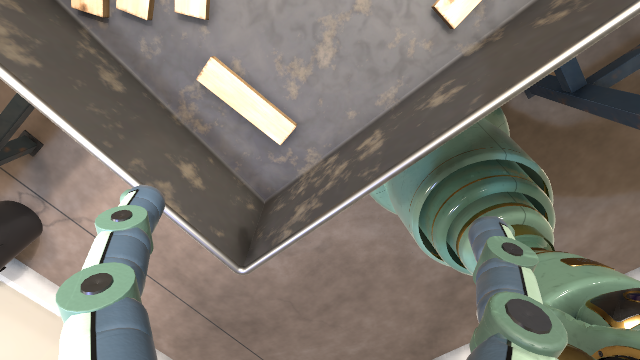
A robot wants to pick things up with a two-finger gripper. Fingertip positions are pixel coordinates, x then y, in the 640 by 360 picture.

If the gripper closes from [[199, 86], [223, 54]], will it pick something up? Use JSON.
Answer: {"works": false, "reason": "off_balance"}

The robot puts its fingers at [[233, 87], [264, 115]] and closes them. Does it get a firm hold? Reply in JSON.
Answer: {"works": false, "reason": "too_narrow"}

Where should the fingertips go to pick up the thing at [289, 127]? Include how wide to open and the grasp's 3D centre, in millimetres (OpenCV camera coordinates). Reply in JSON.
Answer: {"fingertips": [[238, 116], [261, 86]], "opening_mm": 67, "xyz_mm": [-118, -131, 525]}

